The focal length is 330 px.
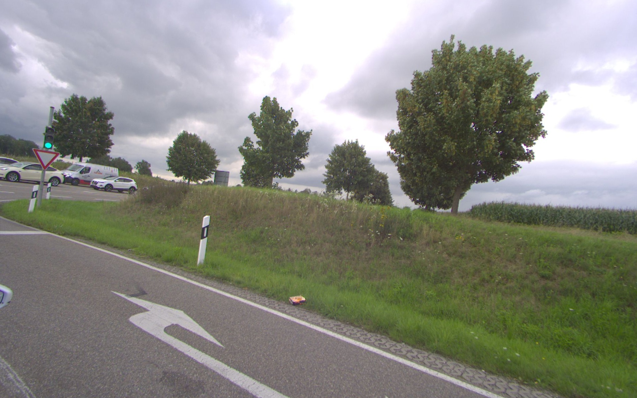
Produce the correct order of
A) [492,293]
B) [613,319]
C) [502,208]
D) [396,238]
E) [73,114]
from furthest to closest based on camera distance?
1. [73,114]
2. [502,208]
3. [396,238]
4. [492,293]
5. [613,319]

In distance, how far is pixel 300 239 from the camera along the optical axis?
919 cm

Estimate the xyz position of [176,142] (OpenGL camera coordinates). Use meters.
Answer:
(-26.01, 11.36, -59.20)

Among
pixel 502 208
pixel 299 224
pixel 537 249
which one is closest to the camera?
pixel 537 249

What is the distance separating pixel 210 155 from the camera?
197 ft

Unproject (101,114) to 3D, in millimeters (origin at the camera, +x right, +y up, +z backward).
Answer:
(-29552, 12085, -44207)

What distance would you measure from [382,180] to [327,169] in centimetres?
2427

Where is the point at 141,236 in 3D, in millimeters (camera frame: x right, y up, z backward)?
(-5384, -844, -9902)

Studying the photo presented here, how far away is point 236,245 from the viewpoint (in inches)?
369

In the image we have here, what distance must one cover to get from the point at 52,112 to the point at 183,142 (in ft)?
65.9

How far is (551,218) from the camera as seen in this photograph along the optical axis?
22.3 m

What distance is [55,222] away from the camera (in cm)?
946

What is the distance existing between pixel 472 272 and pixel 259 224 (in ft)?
21.1

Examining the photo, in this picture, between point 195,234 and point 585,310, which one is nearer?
point 585,310

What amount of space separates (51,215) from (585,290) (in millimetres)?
14468

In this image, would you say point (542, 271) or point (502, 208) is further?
point (502, 208)

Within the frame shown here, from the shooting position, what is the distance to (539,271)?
622 cm

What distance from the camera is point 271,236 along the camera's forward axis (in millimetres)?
9584

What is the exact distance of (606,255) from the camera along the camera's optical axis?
242 inches

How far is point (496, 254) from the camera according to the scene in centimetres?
695

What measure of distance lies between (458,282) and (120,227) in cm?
1086

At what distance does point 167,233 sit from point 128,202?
6.39 meters

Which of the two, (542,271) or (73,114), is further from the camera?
(73,114)
